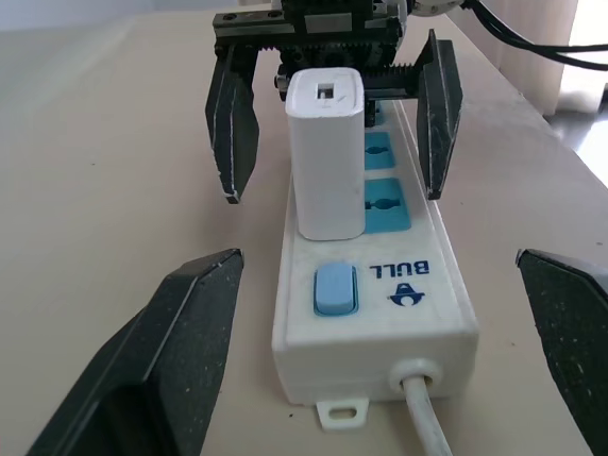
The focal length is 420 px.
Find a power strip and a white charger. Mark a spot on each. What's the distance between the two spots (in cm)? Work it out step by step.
Power strip: pixel (375, 311), depth ≈ 12.2 cm
White charger: pixel (325, 98), depth ≈ 12.9 cm
Gap across the image ≈ 6.6 cm
Depth gap = 12.9 - 12.2 = 0.7 cm
Total distance = sqrt(gap across the image^2 + depth gap^2) = sqrt(6.6^2 + 0.7^2) = 6.6 cm
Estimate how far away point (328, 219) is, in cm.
14.2
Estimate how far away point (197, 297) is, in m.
0.073
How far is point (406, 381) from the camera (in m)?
0.123
